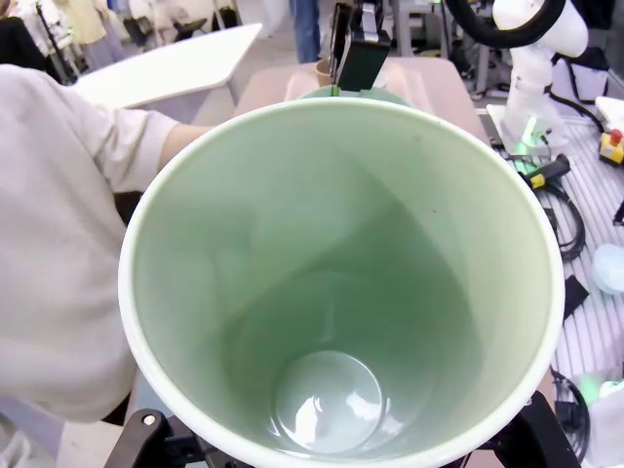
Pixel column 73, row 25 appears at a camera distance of 7.7 feet.
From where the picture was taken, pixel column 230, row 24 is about 11.9 feet away.
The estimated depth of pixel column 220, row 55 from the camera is 4.1 feet.
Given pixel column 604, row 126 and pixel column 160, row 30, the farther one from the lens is pixel column 160, row 30.
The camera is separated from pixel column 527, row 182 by 2.3 feet.
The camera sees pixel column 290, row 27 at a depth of 12.3 feet.
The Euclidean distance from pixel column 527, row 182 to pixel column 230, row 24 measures 13.4 feet.
